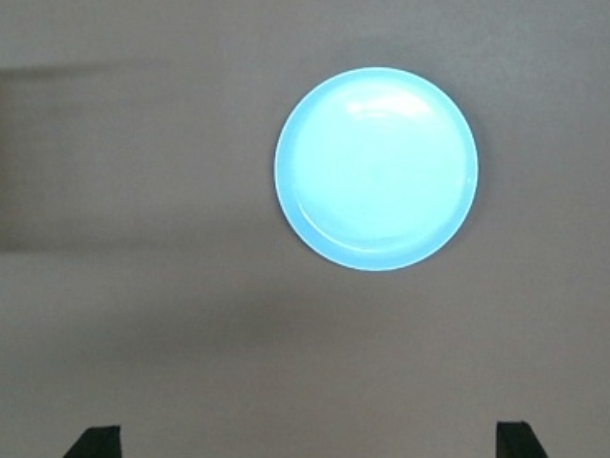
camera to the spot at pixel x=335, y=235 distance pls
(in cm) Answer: 59.9
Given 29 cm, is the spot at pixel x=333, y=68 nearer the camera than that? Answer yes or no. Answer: no
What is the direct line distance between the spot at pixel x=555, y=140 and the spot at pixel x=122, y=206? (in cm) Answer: 41.1
